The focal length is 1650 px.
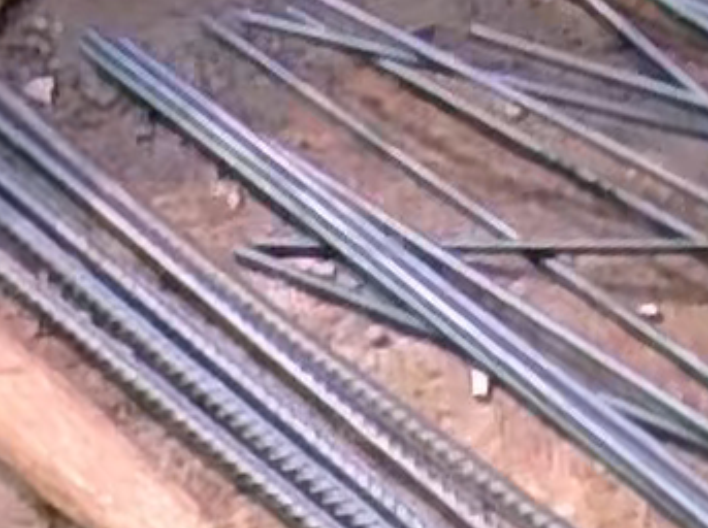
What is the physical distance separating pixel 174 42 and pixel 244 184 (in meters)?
0.10

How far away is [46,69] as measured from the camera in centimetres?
76.1

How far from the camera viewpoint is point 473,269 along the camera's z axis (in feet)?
2.25

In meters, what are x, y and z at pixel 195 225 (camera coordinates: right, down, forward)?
(-0.066, -0.016, 0.702)

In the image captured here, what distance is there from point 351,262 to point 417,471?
4.37 inches

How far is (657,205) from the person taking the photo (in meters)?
0.69

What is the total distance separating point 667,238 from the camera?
2.239 ft

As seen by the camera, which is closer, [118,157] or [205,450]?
[205,450]

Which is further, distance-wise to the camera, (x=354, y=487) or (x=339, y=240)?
(x=339, y=240)

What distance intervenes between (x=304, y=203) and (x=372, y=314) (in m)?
0.07

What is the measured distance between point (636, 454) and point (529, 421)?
0.04 meters

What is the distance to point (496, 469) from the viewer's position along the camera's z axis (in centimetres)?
61.8

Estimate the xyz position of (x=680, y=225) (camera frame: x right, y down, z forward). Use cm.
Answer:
(13.8, -1.6, 68.7)

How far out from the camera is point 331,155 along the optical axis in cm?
72.9

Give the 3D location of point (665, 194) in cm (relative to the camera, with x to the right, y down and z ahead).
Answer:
(13.3, -3.0, 69.7)

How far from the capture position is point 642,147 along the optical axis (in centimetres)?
70.1

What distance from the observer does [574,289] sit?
673mm

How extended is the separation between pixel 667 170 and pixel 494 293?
0.10 metres

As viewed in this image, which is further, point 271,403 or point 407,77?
point 407,77

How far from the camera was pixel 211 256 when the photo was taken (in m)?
0.69

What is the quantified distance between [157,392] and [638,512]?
0.19 meters
